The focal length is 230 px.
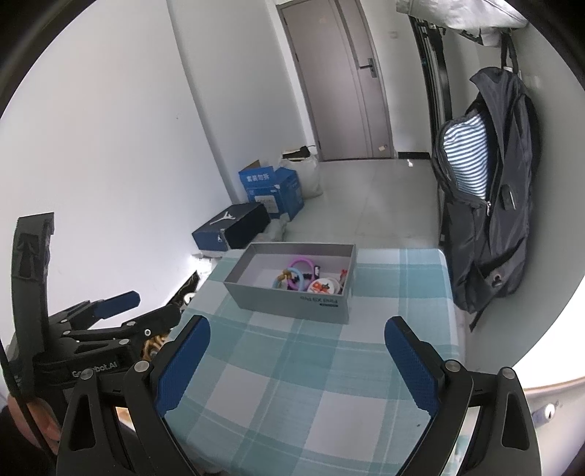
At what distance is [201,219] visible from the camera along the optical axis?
1.136m

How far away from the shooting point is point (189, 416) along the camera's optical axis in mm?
217

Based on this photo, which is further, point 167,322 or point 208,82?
point 208,82

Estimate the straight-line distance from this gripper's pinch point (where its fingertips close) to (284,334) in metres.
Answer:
0.188

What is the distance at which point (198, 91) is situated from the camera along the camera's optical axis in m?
0.967

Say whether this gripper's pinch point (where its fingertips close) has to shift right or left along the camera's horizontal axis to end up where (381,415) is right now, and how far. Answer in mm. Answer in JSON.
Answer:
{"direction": "right", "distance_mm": 87}

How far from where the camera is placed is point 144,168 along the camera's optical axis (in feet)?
2.607

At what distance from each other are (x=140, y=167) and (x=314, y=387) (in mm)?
1056

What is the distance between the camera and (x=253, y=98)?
4.610ft

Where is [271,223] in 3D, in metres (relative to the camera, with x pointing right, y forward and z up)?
(-0.147, 1.217, 0.162)

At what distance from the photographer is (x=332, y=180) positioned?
1830 mm

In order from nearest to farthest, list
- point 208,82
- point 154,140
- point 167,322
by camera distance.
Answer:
point 167,322 < point 154,140 < point 208,82

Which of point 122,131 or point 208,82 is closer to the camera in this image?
point 122,131

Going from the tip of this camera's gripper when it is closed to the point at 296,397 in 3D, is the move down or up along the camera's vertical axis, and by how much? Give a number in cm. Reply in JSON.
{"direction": "down", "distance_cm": 13.0}

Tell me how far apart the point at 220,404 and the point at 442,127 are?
48.5cm

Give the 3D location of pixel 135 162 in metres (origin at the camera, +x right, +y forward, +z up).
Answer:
(-0.719, 0.748, 0.405)

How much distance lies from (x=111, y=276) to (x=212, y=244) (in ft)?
1.703

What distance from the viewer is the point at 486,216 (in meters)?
0.269

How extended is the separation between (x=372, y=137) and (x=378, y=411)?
92.66 inches

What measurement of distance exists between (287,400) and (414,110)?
2335 mm

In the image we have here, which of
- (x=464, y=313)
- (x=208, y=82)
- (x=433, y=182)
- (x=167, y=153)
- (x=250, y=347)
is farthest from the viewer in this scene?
(x=433, y=182)

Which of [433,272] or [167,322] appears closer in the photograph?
[167,322]

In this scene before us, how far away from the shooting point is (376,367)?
0.748 ft

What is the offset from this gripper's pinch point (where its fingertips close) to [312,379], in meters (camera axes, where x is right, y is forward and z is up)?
(0.016, 0.109, -0.113)

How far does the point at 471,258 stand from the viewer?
323 mm

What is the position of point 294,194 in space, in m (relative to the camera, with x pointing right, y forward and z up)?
(-0.024, 1.434, 0.387)

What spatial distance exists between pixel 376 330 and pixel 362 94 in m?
2.267
